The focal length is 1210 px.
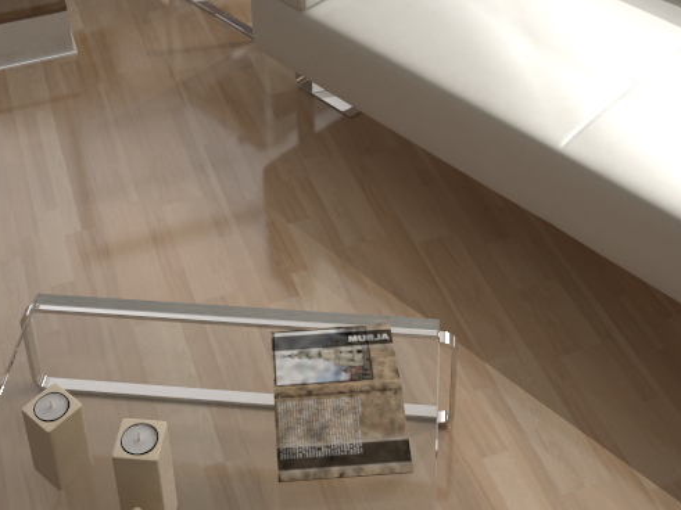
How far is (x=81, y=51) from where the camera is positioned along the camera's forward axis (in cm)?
325

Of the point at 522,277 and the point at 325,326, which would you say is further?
the point at 522,277

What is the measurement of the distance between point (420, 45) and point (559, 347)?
66cm

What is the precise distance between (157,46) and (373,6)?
2.68 ft

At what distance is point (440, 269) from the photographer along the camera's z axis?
2.66 metres

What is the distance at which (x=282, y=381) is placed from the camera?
207cm

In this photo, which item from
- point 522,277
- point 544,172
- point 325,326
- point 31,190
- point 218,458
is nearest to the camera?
point 218,458

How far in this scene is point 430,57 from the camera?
2.55 metres

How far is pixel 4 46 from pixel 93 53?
0.24 metres

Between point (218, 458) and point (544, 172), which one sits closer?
point (218, 458)

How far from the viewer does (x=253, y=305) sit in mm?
2596

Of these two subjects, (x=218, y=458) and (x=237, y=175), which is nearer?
(x=218, y=458)

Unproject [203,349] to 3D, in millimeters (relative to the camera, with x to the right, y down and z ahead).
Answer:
(-237, 157, 2181)

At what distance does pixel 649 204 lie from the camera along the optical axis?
2.25 meters

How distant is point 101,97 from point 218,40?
0.38 metres

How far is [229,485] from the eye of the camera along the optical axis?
1991mm

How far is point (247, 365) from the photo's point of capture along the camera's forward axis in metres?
2.16

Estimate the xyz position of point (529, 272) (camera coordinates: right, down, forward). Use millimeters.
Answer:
(395, 31, 2653)

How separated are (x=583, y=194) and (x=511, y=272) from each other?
0.35 metres

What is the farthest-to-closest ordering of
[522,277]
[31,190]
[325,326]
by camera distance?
1. [31,190]
2. [522,277]
3. [325,326]

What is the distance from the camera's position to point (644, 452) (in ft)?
7.67

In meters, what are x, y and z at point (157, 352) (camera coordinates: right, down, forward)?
(-0.31, 0.16, 2.18)

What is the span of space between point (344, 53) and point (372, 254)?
1.43 feet
